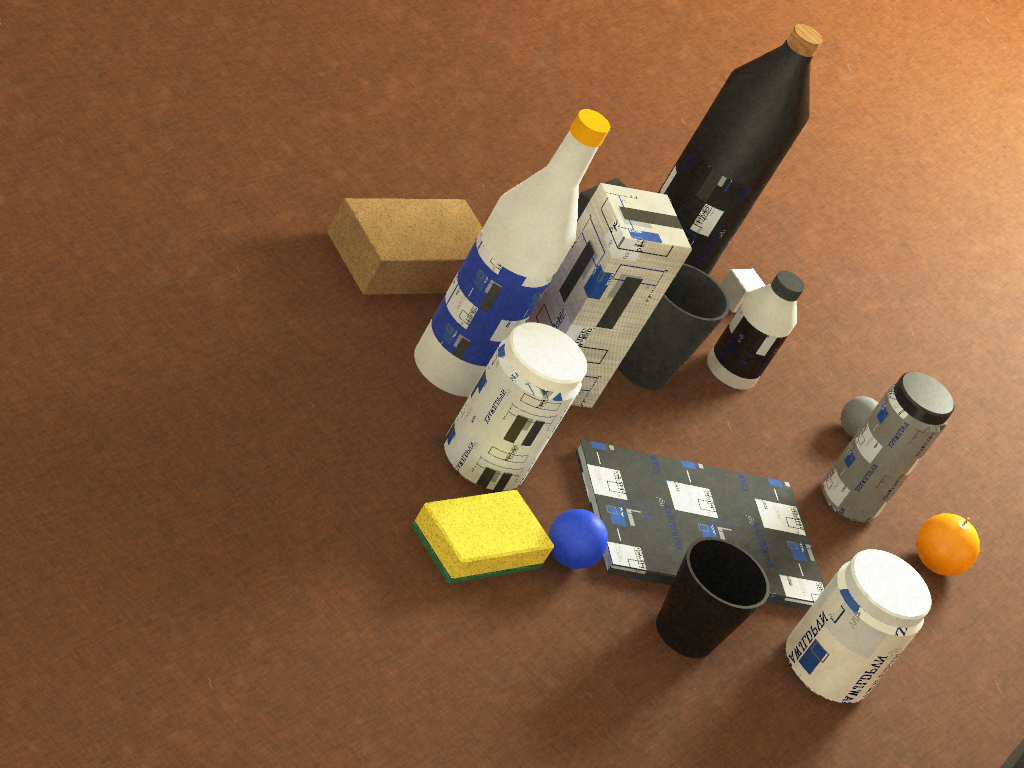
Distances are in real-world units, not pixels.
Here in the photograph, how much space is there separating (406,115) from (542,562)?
0.618m

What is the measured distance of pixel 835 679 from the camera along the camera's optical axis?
2.218 m

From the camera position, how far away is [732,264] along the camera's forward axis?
2.682 m

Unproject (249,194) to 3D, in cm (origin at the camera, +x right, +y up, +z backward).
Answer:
(-24.7, 17.9, -240.6)

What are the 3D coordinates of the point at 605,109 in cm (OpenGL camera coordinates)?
(10.2, 30.1, -279.6)

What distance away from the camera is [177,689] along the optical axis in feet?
6.308

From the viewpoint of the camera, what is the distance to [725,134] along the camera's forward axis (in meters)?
2.472

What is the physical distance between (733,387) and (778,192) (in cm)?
38.4

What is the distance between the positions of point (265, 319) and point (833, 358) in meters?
0.656

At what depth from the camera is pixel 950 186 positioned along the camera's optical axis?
301.0cm

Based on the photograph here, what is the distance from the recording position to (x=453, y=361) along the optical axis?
2.300m

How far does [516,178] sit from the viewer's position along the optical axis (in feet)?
8.603

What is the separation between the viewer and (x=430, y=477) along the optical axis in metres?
2.225

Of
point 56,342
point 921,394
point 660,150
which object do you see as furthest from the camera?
point 660,150

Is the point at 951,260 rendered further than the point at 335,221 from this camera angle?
Yes

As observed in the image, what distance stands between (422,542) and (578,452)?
0.238 metres

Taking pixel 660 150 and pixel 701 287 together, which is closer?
pixel 701 287
